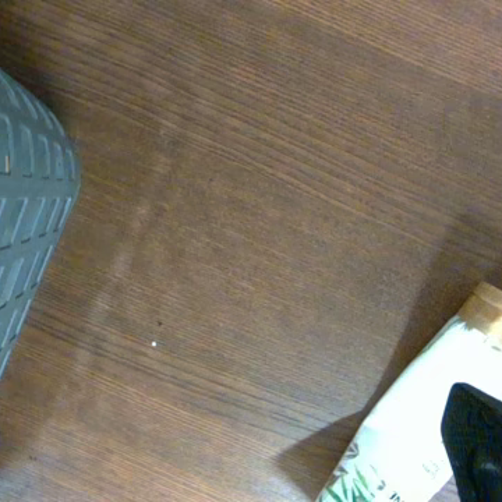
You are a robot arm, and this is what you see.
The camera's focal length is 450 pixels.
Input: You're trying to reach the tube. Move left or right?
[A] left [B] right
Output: B
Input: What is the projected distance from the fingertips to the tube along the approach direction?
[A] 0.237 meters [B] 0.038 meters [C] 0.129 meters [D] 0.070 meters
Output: C
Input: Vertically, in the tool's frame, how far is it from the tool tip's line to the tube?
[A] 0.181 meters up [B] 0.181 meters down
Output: B
